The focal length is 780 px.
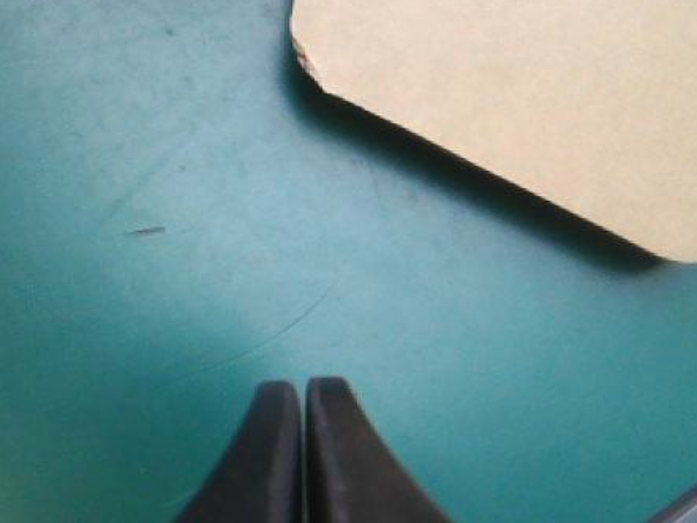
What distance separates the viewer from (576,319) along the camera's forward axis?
0.674 feet

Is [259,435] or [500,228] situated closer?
[259,435]

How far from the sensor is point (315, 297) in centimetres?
19.4

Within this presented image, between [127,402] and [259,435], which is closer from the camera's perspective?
[259,435]

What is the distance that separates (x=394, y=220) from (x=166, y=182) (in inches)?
2.28

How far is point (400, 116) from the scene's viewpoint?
0.20 meters

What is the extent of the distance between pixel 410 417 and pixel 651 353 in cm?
6.5

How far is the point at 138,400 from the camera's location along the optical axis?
0.603 ft

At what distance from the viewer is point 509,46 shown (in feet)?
0.68

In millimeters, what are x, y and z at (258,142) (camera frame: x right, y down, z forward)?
(-23, -30, 195)

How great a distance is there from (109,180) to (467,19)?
101 millimetres

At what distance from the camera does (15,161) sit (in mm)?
184

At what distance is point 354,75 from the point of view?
19.9cm

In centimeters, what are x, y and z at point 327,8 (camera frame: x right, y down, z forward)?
(-0.5, -6.5, 19.9)

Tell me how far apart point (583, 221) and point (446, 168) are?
0.04 metres

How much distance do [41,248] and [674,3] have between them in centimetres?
17.7

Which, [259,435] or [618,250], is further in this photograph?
[618,250]

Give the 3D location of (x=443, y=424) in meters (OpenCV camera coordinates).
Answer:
(0.023, 0.040, 0.197)

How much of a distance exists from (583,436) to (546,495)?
17 mm

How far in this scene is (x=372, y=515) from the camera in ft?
0.27

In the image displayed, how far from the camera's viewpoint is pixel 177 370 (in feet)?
0.61
